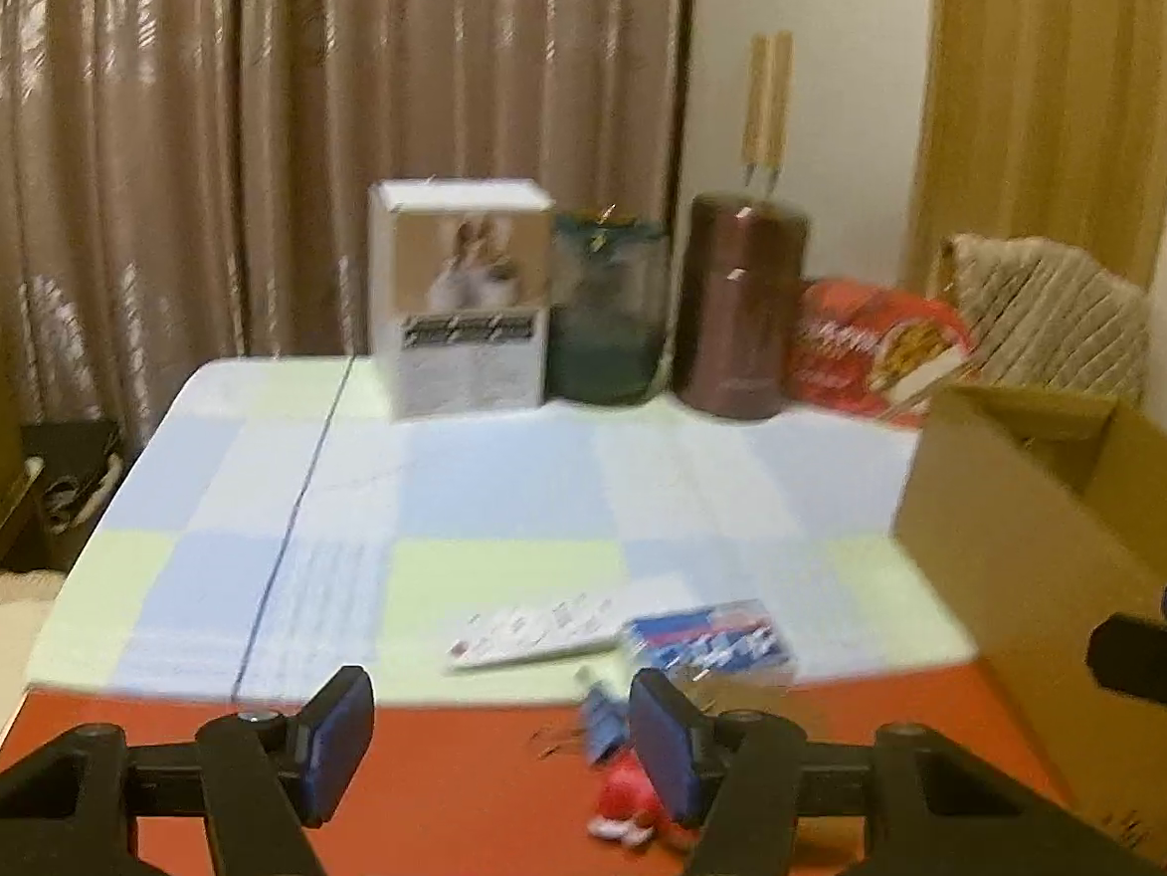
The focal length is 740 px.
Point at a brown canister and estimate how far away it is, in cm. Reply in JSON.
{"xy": [748, 249], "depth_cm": 58.1}
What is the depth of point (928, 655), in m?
0.394
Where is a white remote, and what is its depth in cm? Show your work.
Pixel: (571, 626)
Opposite edges: (448, 651), (696, 600)
Apparent size = sqrt((696 - 448)**2 + (651 - 600)**2) = 253 px
True size ~ 14.0 cm
Depth = focal length * true size / apparent size = 740 * 14.0 / 253 = 40.9 cm
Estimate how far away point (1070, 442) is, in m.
0.464
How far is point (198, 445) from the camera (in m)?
0.566
